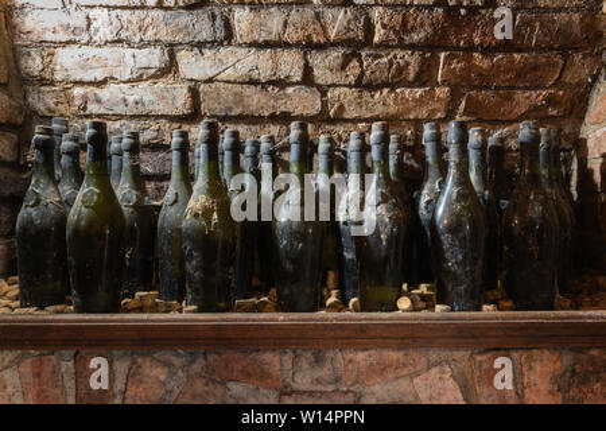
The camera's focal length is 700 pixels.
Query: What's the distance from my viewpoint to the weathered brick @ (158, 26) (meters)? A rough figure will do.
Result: It's roughly 1.32 m from the lens.
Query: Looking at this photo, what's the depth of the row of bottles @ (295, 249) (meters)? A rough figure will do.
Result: 1.06 m or so.
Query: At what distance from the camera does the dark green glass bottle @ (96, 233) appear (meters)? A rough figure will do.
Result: The depth is 1.04 m.
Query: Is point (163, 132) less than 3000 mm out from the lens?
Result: yep
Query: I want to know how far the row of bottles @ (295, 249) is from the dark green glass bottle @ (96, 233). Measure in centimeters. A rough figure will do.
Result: approx 30 cm
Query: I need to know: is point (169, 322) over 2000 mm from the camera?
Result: nope
